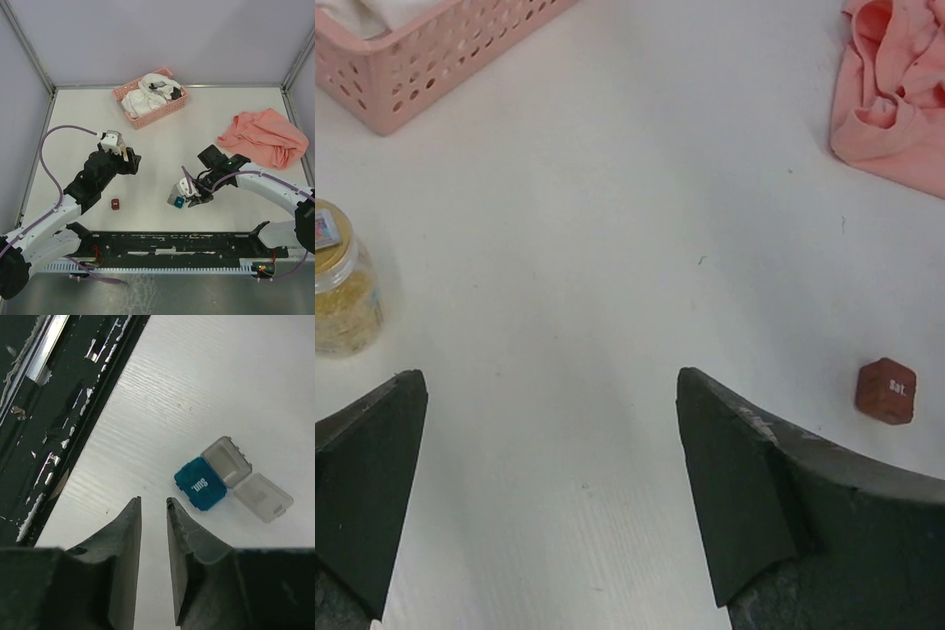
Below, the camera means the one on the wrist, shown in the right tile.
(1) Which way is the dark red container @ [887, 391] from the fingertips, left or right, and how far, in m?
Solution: right by 0.218 meters
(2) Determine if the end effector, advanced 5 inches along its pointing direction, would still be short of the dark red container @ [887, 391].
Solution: no
